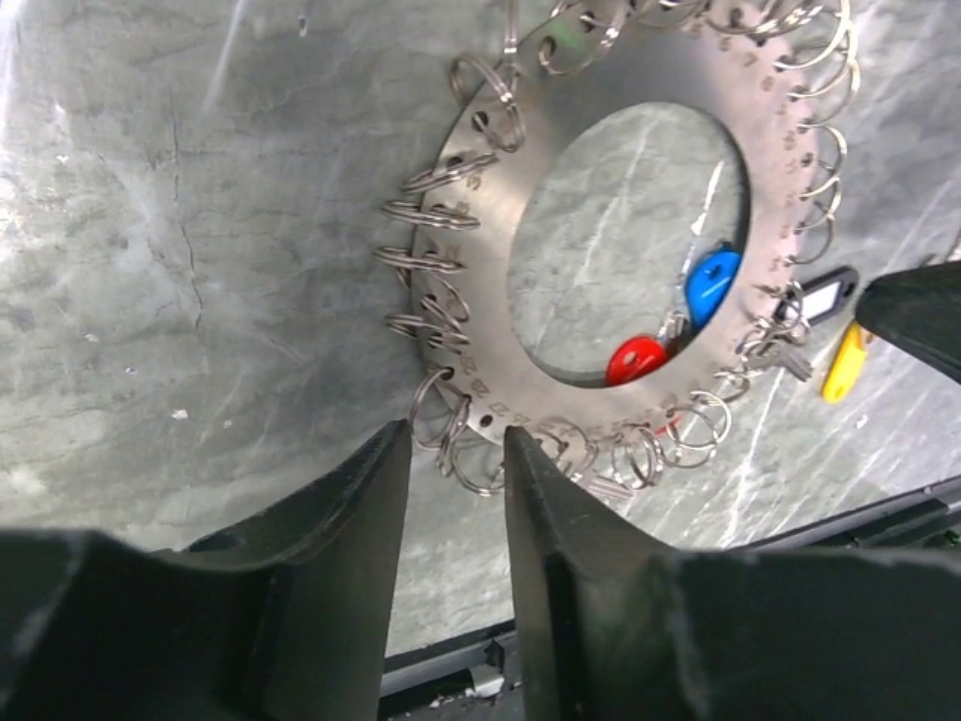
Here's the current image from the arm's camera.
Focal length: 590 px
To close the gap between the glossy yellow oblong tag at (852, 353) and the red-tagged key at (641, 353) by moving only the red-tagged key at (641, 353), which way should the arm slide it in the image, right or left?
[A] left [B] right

B

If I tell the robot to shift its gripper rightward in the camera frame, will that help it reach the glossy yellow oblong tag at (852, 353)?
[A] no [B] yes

B

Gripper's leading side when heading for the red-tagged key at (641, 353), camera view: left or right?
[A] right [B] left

A

